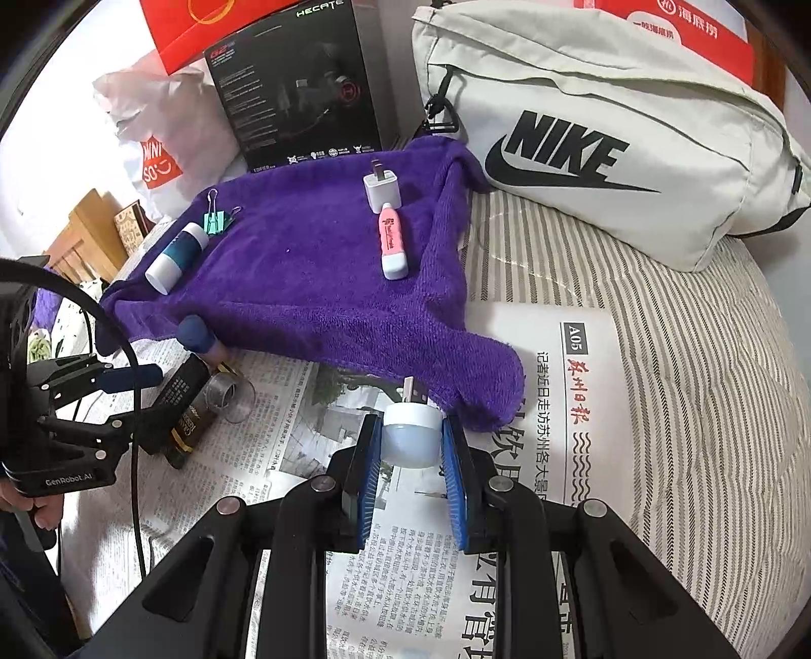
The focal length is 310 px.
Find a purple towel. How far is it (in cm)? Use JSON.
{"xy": [315, 284], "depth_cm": 20.9}
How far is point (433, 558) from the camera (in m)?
0.11
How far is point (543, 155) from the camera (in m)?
0.19
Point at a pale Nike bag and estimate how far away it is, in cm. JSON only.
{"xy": [609, 142], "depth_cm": 14.6}
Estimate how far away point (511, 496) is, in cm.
6.9
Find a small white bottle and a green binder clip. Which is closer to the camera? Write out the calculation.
Small white bottle: at (411, 436), depth ≈ 10.6 cm
Green binder clip: at (218, 221), depth ≈ 28.0 cm
Depths: 10.6 < 28.0
Closer to the camera: small white bottle
